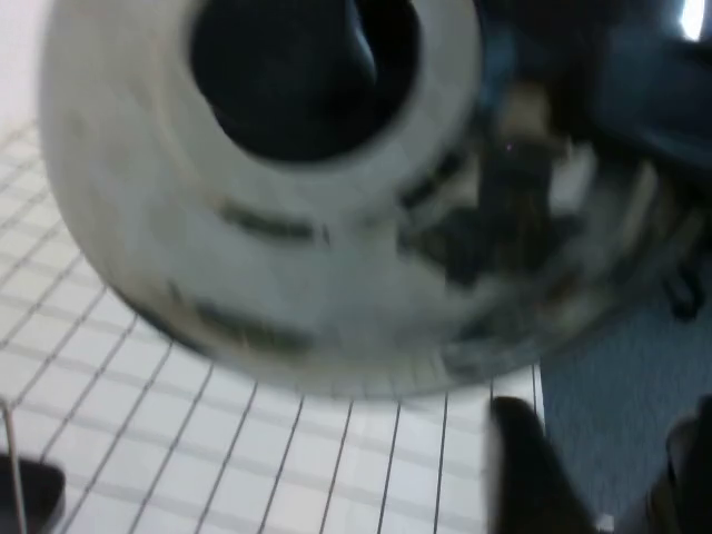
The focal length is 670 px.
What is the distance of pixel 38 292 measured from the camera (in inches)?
24.33

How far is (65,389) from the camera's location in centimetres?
53.9

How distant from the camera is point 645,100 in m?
0.15

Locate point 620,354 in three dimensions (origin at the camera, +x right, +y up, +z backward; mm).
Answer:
(683, -200, -1723)

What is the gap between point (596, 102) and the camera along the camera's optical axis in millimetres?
147

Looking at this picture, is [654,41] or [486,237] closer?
[654,41]

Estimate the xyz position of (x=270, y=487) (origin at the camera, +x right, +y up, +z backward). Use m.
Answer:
(-0.060, -0.158, -0.503)

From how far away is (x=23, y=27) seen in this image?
83.7 centimetres

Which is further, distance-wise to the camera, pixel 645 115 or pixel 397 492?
pixel 397 492

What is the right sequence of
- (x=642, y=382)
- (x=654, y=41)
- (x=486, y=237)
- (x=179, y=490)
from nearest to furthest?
(x=654, y=41)
(x=486, y=237)
(x=179, y=490)
(x=642, y=382)

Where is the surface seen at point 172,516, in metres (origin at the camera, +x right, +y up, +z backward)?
(-0.125, -0.168, -0.472)

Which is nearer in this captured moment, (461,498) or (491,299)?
(491,299)

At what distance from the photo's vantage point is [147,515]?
0.47 m

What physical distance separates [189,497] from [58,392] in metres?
0.14

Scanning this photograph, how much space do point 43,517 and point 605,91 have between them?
0.45 metres

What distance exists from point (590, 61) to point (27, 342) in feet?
1.78

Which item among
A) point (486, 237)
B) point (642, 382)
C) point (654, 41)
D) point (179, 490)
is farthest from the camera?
point (642, 382)

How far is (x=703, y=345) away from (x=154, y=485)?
171.4cm

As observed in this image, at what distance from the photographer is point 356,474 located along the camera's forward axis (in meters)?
0.53

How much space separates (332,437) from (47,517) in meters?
0.21

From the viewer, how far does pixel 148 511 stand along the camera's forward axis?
0.47m

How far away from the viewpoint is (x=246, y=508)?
1.595 ft

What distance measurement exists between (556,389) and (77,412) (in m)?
1.28
